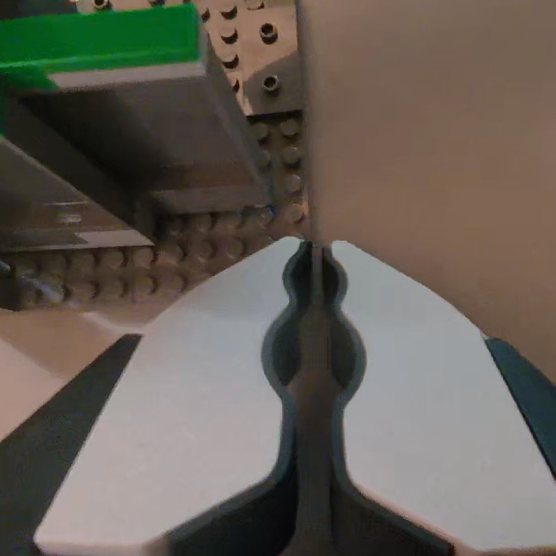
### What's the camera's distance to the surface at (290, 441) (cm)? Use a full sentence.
Looking through the camera, the surface at (290, 441) is about 7.6 cm away.

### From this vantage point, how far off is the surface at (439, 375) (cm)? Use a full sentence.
The depth of the surface at (439, 375) is 8.5 cm.

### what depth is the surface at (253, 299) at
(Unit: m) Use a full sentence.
In this image, the depth of the surface at (253, 299) is roughly 0.104 m.

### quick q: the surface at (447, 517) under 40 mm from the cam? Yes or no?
No.

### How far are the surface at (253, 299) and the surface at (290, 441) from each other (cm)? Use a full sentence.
The distance separating the surface at (253, 299) and the surface at (290, 441) is roughly 3.4 cm.

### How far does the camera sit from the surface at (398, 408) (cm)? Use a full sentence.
The camera is separated from the surface at (398, 408) by 8.0 cm.

